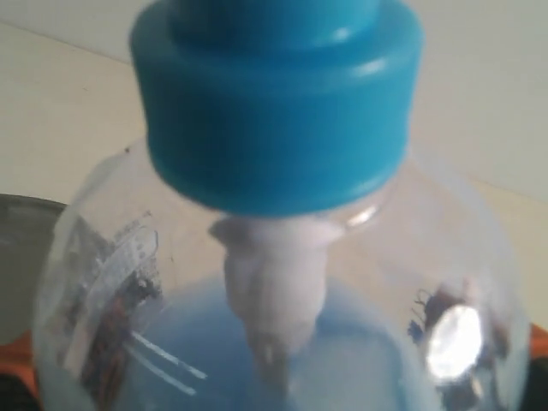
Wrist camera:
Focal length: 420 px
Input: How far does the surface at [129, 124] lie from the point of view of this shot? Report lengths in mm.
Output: 435
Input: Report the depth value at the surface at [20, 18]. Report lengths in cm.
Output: 51.1
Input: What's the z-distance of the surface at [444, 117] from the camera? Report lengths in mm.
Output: 445
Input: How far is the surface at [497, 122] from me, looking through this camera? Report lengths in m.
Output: 0.434
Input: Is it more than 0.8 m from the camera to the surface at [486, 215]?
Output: No
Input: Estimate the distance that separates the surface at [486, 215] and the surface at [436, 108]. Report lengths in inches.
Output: 4.7
